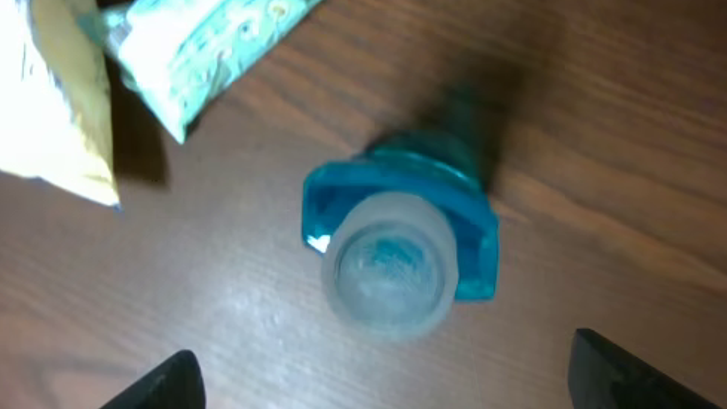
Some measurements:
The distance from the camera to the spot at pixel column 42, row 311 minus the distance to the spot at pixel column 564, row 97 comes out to 6 centimeters.
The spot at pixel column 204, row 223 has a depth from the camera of 30 centimeters.
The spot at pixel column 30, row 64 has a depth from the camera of 23 centimeters.
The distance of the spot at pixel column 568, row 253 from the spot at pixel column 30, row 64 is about 29 centimeters.
